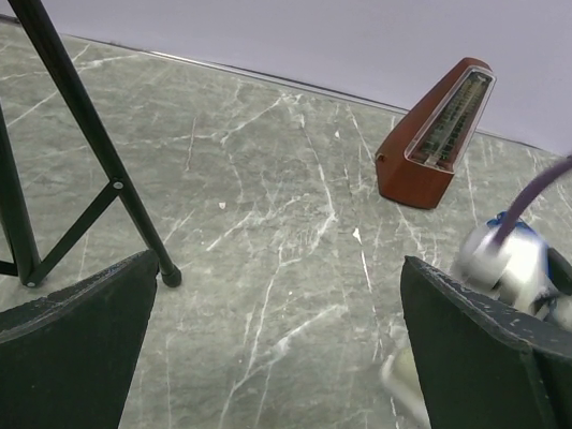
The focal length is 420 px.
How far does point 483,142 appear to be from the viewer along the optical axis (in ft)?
2.625

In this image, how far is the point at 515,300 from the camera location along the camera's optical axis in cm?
24.6

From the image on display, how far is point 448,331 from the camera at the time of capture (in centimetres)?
10.0

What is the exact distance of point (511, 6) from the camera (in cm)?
64.7

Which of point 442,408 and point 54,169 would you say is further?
point 54,169

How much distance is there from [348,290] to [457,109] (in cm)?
26.5

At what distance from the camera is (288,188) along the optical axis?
560mm

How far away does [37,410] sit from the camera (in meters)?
0.083

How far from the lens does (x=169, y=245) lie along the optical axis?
45.4 cm

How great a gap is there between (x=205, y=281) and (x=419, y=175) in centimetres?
32.3

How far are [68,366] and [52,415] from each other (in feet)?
0.033

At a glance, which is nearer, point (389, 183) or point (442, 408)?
point (442, 408)

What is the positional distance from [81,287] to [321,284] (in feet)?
1.276

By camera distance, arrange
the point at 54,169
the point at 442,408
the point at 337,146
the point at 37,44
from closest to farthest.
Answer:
the point at 442,408 < the point at 37,44 < the point at 54,169 < the point at 337,146

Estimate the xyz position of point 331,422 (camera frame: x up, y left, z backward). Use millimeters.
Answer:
(-193, -42, -389)

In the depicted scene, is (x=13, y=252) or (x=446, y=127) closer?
(x=13, y=252)

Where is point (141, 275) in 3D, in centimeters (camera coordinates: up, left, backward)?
(-2.0, 4.7, -13.6)

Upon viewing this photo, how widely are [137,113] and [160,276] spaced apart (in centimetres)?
25.0

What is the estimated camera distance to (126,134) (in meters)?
0.534

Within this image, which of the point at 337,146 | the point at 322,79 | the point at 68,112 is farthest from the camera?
the point at 322,79

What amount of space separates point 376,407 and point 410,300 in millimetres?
326

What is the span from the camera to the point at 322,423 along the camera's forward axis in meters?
0.386

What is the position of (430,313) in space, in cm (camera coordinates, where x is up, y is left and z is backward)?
(-2.7, -3.9, -11.3)
